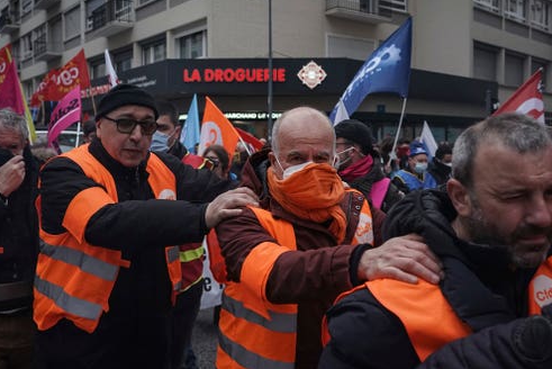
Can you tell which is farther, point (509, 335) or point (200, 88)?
point (200, 88)

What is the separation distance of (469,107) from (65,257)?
23618mm

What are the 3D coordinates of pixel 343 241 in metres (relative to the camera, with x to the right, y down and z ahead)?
(0.28, 0.23, 2.38)

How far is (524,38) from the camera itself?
2748cm

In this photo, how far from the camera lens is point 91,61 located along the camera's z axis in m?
27.9

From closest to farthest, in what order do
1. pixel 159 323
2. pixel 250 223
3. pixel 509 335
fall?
pixel 509 335 < pixel 250 223 < pixel 159 323

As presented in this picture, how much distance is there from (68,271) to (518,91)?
2899 millimetres

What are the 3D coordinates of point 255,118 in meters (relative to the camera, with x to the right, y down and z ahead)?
(-0.71, -2.34, 20.95)

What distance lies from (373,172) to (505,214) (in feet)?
9.74

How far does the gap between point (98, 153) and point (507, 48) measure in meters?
27.0

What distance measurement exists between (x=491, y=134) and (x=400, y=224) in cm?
34

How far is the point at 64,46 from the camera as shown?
103 feet

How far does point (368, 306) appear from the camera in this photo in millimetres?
1352

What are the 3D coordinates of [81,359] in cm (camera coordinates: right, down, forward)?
(-82, 74, 250)

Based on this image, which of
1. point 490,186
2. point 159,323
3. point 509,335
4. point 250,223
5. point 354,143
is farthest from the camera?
point 354,143

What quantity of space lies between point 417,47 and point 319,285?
2437 centimetres

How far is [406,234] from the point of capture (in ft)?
5.23

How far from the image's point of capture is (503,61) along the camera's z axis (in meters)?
26.1

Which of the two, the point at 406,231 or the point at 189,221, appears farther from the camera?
the point at 189,221

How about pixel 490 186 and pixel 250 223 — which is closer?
pixel 490 186

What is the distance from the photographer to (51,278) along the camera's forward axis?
259 centimetres

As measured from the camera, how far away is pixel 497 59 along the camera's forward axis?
2619cm

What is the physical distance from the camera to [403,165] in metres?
10.5
